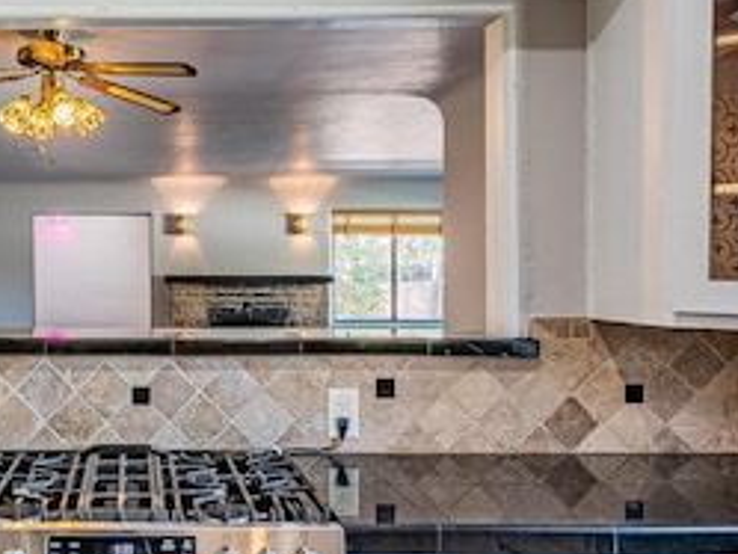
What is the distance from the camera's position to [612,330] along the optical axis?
2661mm

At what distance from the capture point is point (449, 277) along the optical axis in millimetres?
3468

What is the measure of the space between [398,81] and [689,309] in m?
2.70

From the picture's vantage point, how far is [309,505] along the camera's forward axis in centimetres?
199

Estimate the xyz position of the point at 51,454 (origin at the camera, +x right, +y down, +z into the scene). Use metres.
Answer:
(-0.65, 0.37, 2.45)

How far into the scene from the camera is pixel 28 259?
914 cm

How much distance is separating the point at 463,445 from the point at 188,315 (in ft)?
22.7

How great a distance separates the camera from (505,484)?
229cm

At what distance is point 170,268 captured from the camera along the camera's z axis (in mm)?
9246

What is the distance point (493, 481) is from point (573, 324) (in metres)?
0.49

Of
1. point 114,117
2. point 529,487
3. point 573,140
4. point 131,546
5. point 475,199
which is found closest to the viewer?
point 131,546

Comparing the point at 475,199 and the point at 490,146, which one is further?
the point at 475,199

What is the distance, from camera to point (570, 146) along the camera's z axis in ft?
8.74

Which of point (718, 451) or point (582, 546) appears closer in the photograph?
point (582, 546)

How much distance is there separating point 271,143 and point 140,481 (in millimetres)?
5081

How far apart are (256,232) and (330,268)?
628mm

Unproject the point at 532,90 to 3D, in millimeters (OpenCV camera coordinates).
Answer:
(346, -394, 2659)

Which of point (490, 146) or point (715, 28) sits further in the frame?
point (490, 146)

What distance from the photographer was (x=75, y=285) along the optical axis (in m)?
9.21

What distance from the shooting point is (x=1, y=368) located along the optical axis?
258cm

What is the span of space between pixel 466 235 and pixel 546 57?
0.79m

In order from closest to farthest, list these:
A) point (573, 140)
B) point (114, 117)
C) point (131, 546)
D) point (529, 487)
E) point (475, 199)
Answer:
1. point (131, 546)
2. point (529, 487)
3. point (573, 140)
4. point (475, 199)
5. point (114, 117)

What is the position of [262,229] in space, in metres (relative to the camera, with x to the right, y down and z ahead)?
(-0.82, -0.35, 9.32)
